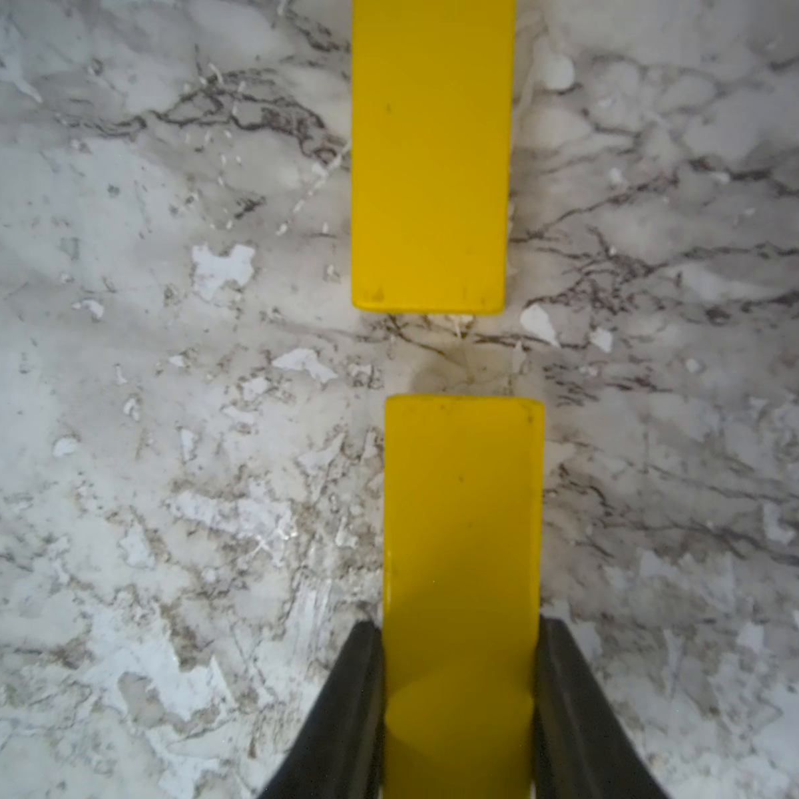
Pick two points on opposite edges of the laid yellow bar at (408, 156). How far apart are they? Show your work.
True span ≈ 2.9 cm
Edges: (352, 156), (510, 157)
Span in pixels = √((510 − 352)² + (157 − 156)²) = 158 px
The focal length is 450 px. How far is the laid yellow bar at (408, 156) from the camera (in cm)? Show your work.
Distance from the camera = focal length × true span ÷ span in pixels = 450 × 2.9 ÷ 158 = 8.3 cm
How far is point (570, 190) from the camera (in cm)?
9.4
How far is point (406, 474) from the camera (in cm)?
7.8
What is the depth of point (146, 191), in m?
0.10
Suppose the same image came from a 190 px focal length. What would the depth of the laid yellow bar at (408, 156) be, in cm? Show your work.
Distance from the camera = focal length × true span ÷ span in pixels = 190 × 2.9 ÷ 158 = 3.5 cm
